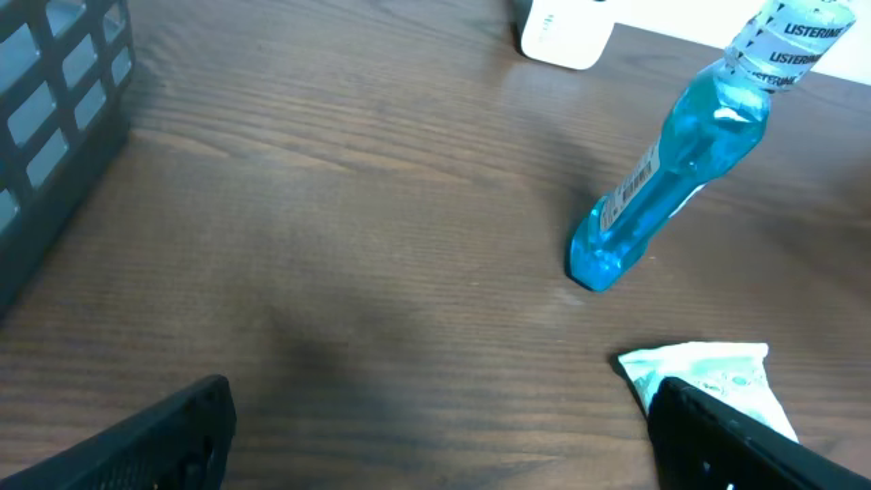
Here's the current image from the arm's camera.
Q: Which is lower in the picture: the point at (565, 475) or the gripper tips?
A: the point at (565, 475)
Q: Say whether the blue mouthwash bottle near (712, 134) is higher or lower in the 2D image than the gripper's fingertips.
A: higher
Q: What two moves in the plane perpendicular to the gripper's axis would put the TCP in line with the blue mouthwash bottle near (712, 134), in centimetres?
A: 12.1 cm right and 3.1 cm up
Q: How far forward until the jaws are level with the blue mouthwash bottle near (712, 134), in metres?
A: 0.124 m
